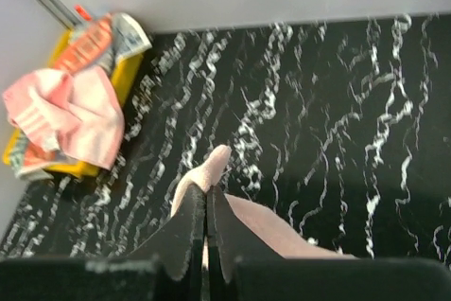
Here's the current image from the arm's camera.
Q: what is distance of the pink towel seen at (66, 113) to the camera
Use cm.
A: around 72.0 centimeters
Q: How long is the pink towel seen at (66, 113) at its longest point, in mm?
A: around 256 millimeters
